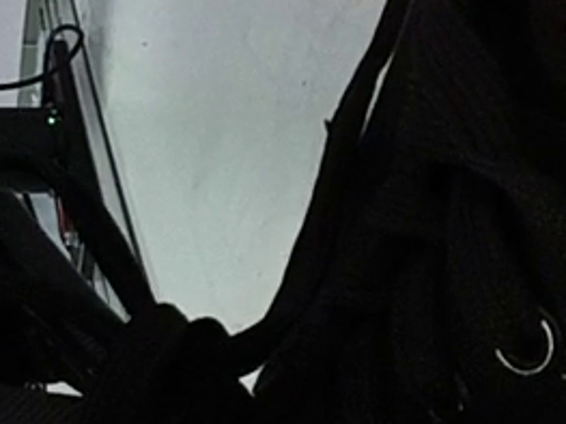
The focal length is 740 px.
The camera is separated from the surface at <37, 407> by 112mm.
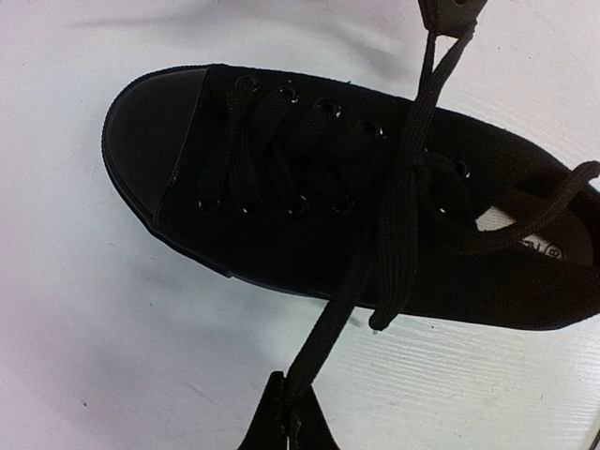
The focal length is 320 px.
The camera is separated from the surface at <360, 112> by 102mm.
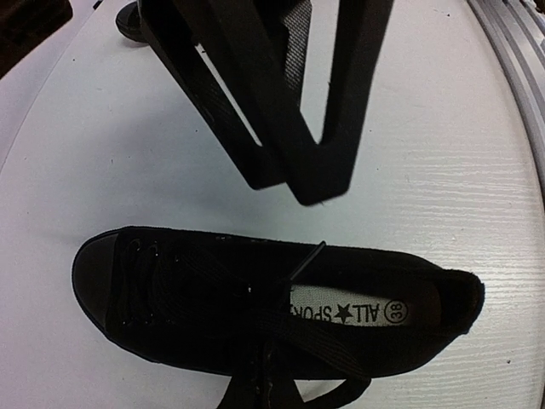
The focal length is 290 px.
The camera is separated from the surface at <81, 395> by 178mm.
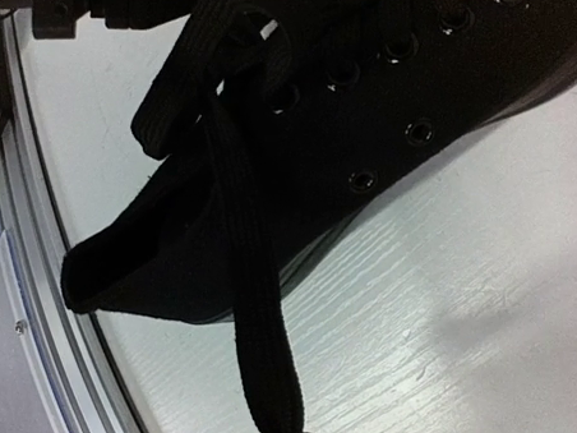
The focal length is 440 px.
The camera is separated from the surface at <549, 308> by 120mm.
